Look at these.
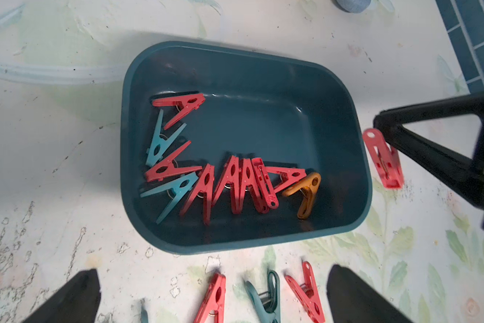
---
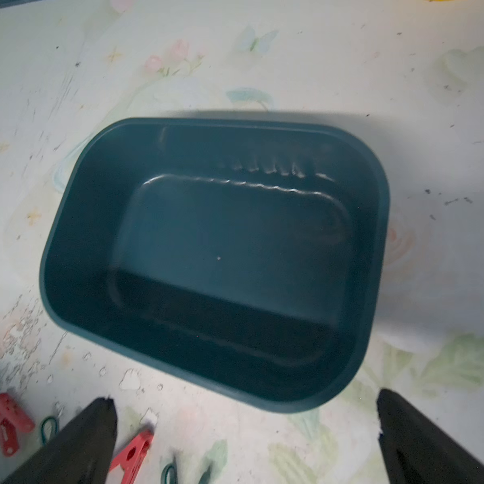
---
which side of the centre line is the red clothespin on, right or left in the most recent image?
Left
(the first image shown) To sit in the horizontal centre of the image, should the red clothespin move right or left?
Left
